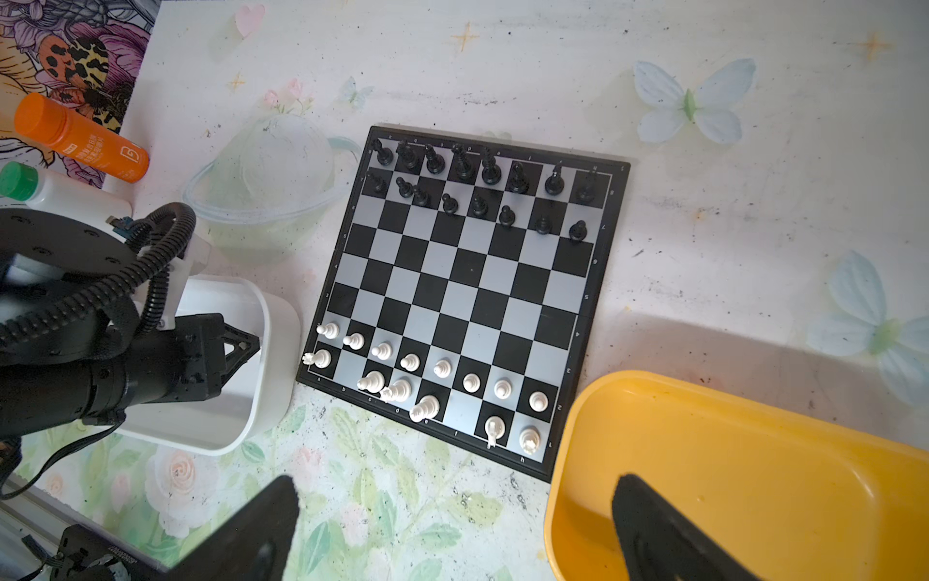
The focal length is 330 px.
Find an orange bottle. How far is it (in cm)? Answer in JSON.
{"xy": [127, 164], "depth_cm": 45.9}
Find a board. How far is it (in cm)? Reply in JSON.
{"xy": [479, 293], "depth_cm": 32.4}
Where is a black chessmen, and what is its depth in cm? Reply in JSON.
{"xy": [433, 160], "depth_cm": 34.0}
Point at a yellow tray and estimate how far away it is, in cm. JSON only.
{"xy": [808, 495], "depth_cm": 25.5}
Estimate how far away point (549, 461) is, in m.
0.29
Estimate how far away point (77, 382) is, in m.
0.20
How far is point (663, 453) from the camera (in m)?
0.28
